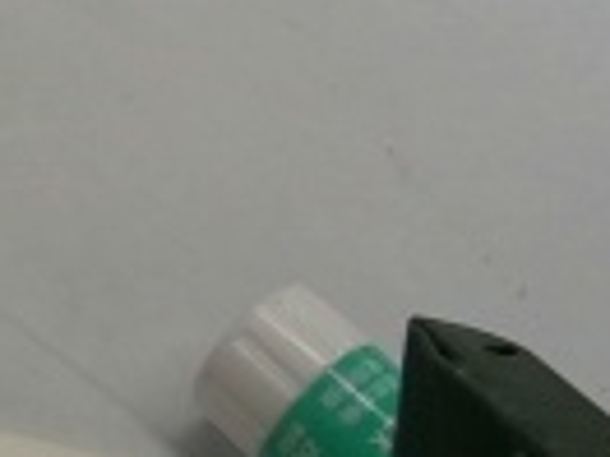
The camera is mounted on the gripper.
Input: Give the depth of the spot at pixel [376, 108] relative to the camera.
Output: Its depth is about 23.0cm.
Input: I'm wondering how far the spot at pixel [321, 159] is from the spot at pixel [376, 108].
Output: Roughly 2.2cm in a straight line.
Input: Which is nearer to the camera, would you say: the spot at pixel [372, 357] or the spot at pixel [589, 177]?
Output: The spot at pixel [372, 357] is closer to the camera.
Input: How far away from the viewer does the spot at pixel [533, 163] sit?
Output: Roughly 22.9cm from the viewpoint.
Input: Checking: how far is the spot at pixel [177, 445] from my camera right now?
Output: About 15.8cm from the camera.
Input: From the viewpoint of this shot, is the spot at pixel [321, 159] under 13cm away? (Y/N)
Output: N
